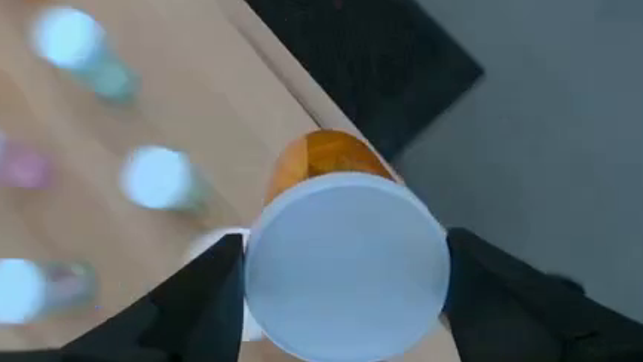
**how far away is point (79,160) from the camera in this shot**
Point (79,160) is at a depth of 26.1 centimetres.

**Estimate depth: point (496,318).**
Seen from the camera, point (496,318) lies at a depth of 7.9 centimetres.

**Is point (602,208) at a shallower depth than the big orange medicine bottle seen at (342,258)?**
No.

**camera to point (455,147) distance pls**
Point (455,147) is at a depth of 126.1 centimetres.

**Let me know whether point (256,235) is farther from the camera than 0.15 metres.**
No.

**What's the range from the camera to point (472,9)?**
From where the picture was taken, point (472,9) is about 132.5 centimetres away.

